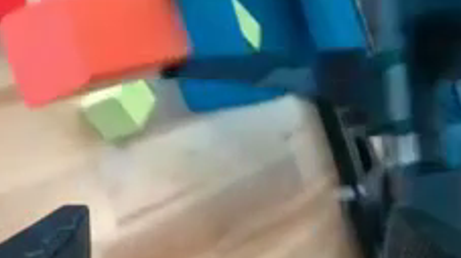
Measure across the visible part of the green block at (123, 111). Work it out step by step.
Real size ≈ 4.4 cm
Edges: (88, 120), (155, 103)
Size in pixels = √((155 − 88)² + (120 − 103)²) = 69 px
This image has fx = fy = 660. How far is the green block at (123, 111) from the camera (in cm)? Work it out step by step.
Depth = focal length × real size ÷ size in pixels = 660 × 4.4 ÷ 69 = 42.1 cm
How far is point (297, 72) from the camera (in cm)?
26.7
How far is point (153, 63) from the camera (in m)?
0.24
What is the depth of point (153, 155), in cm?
46.1
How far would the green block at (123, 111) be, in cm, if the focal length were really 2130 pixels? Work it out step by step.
Depth = focal length × real size ÷ size in pixels = 2130 × 4.4 ÷ 69 = 135.8 cm
